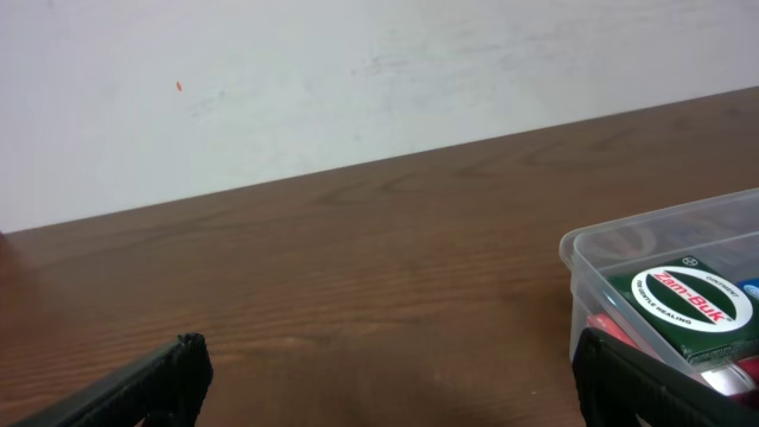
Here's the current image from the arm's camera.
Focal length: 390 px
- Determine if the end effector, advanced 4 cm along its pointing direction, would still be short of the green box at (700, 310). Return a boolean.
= True
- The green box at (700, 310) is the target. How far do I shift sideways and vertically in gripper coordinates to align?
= Right 17.7 cm and down 6.8 cm
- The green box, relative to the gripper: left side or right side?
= right
